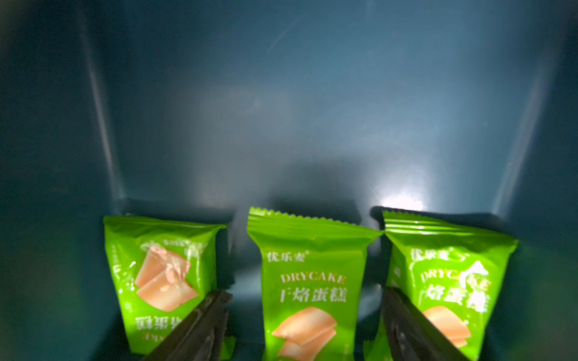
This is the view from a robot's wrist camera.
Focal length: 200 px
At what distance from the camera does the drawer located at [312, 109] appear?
9 cm
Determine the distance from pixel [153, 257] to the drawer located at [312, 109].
9 cm
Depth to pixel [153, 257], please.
9 cm
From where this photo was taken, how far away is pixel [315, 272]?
9 cm
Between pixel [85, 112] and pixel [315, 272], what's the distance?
12 cm
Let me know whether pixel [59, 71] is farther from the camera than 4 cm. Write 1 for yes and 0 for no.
1
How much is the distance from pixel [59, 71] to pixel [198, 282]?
9 cm
